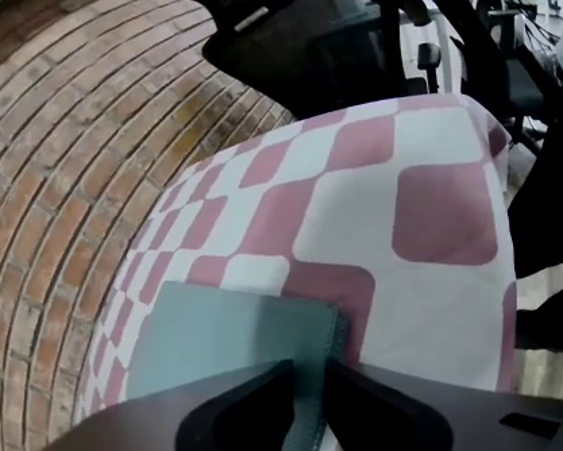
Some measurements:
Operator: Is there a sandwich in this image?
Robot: No.
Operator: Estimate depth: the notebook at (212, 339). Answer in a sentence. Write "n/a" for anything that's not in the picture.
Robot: The image puts the notebook at (212, 339) at a depth of 13.5 cm.
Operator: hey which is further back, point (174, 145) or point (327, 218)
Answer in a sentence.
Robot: Between point (174, 145) and point (327, 218), the greater distance from the camera belongs to point (174, 145).
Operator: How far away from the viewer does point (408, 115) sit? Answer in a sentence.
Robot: Point (408, 115) sits 18.2 cm from the camera.
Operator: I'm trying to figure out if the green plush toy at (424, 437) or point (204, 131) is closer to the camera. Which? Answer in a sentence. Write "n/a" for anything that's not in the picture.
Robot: n/a
